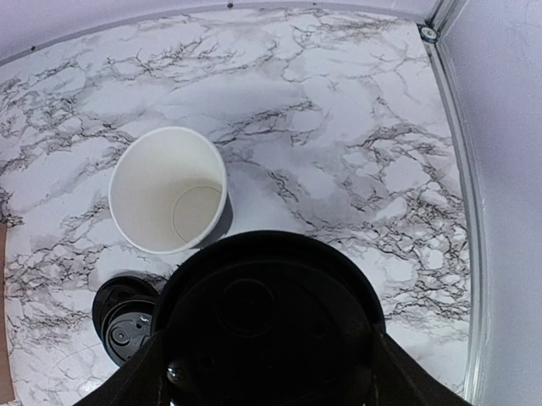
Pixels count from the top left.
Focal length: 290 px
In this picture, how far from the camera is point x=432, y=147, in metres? Roughly 0.303 m from the viewpoint.
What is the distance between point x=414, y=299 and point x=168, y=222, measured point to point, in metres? Around 0.262 m, point to point.
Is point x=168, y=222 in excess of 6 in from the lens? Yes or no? yes
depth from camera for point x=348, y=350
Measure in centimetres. It's about 8.4 cm away.
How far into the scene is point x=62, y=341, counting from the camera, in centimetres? 26.4 cm, roughly.
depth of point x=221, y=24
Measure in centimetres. 36.0 cm, roughly.
